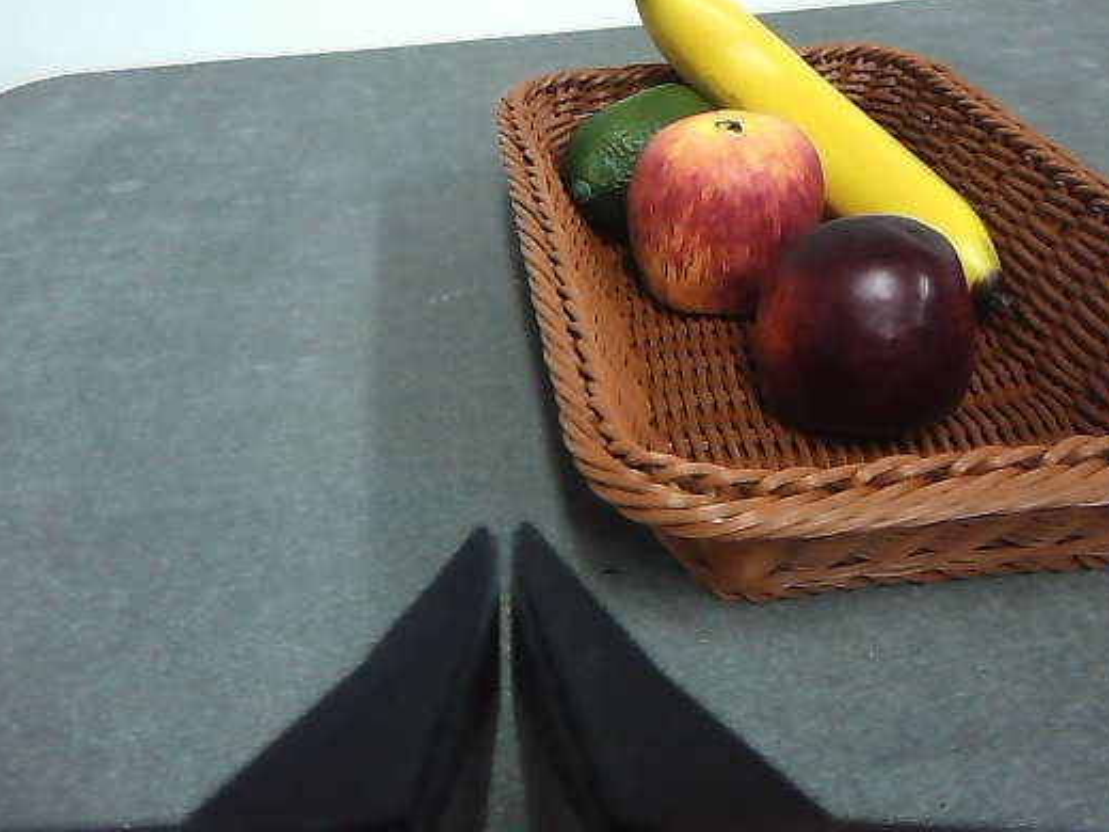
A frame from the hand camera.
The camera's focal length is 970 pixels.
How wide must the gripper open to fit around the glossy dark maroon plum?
around 0.061 meters
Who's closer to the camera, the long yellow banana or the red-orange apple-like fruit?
the red-orange apple-like fruit
